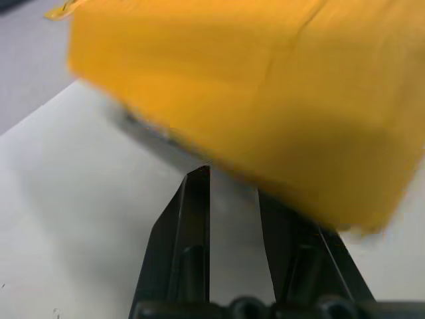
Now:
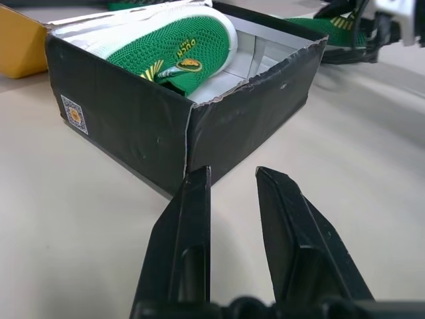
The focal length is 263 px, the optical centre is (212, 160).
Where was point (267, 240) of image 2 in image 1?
on the gripper
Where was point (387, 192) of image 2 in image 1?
out of view
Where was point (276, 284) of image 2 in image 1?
on the gripper
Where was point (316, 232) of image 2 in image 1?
on the gripper
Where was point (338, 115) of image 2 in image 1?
out of view
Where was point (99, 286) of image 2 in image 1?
out of view
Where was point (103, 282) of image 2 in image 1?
out of view
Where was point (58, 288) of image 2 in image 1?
out of view
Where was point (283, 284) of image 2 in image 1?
on the gripper
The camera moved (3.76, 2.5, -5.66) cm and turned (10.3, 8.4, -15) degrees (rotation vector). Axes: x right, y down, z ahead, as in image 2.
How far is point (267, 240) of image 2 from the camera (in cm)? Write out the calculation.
Same point in image 1: it moves with the camera, so can't triangulate
Estimated depth ≈ 8.3 cm
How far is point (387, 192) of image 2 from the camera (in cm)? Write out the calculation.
Same point in image 1: out of view, so can't triangulate
Estimated depth ≈ 18.7 cm
